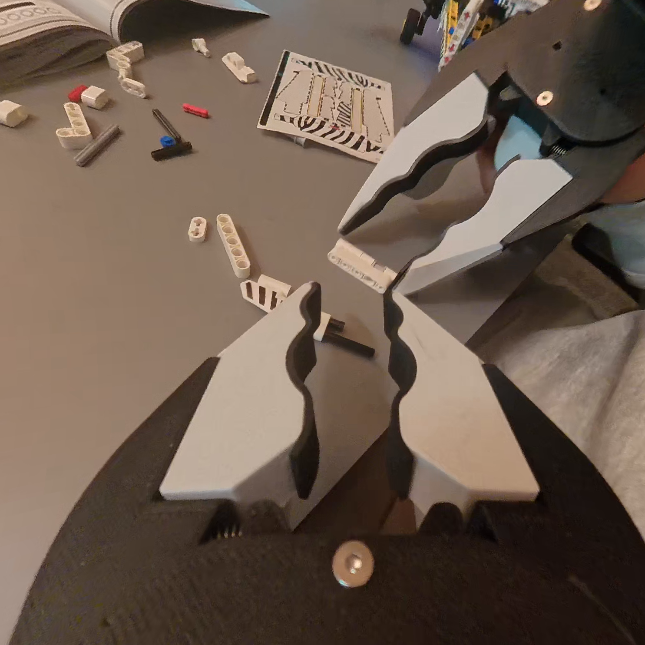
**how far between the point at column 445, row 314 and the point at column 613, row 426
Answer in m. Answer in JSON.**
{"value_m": 0.095}

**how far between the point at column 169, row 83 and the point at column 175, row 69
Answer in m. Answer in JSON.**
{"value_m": 0.020}

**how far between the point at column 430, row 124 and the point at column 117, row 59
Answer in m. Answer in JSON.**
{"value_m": 0.221}

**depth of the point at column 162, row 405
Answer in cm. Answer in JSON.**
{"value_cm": 8.6}

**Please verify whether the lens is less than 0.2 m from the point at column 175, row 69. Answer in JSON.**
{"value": false}

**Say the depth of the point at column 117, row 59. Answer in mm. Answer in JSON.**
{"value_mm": 255}

